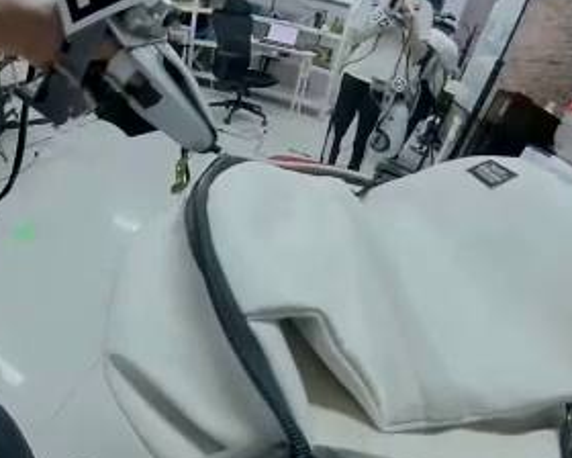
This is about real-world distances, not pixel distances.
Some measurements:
Straight-line distance, pixel column 225, row 76 to pixel column 23, row 407? -> approximately 293 cm
How far do you reckon pixel column 499, row 105 is from pixel column 372, row 277? -> approximately 192 cm
Of pixel column 389, row 133 and pixel column 282, row 43, which has the smaller depth? -> pixel column 389, row 133
